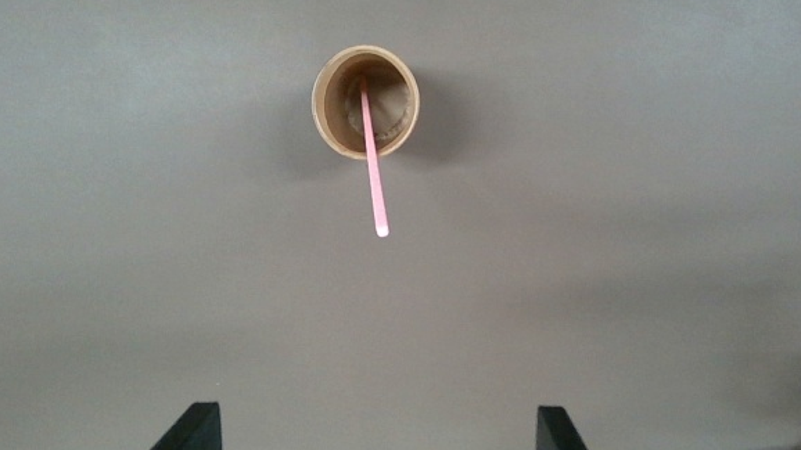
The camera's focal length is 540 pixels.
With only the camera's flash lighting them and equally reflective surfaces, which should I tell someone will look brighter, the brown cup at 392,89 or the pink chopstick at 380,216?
the pink chopstick
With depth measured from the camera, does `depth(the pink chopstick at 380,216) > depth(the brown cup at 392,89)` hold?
no
